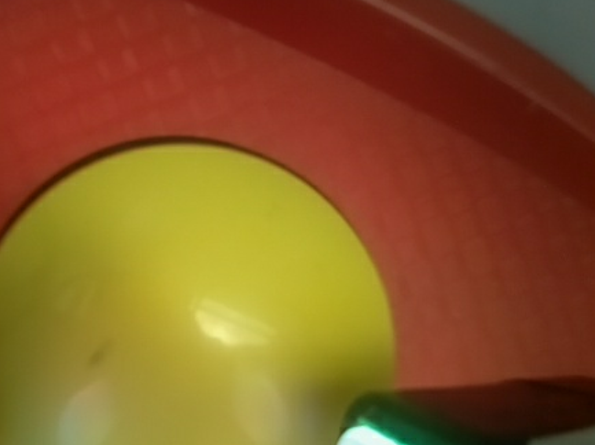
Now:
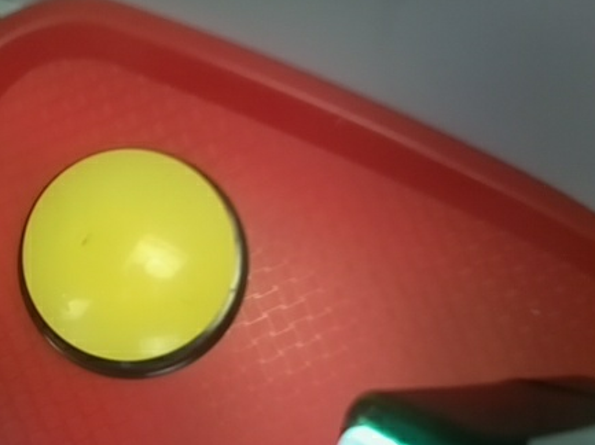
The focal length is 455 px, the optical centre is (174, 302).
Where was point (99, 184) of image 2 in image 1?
[126, 219]
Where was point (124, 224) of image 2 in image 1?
[179, 307]
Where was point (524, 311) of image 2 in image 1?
out of view
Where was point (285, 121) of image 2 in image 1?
[433, 96]
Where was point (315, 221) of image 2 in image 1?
[468, 266]
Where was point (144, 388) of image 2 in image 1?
out of view
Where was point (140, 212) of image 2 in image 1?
[212, 281]
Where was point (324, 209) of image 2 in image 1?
[483, 246]
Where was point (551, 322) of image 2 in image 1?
out of view
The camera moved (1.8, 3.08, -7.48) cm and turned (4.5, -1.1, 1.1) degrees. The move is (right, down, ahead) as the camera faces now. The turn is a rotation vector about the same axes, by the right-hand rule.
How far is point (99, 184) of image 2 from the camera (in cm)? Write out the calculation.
Same point in image 1: (126, 219)
Lens distortion: small
Corrected for the turn = (126, 219) rotated by (-4.5, 1.1, -1.1) degrees = (134, 256)
Disparity in y = 256 - 184 = 72 px
Pixels from centre = 256 - 302 = -46 px
Depth = (focal length * move down - pixels from centre * move ahead) / disparity = (455 * 3.08 - (-46) * (-7.48)) / 72 = (1401.4 - 344.08) / 72 = 1057.32 / 72 = 14.7 cm
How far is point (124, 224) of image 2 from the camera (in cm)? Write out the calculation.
Same point in image 1: (179, 307)
Lens distortion: small
Corrected for the turn = (179, 307) rotated by (-4.5, 1.1, -1.1) degrees = (188, 343)
Disparity in y = 343 - 224 = 119 px
Pixels from centre = 343 - 302 = 41 px
Depth = (focal length * move down - pixels from centre * move ahead) / disparity = (455 * 3.08 - 41 * (-7.48)) / 119 = (1401.4 - (-306.68)) / 119 = 1708.08 / 119 = 14.4 cm
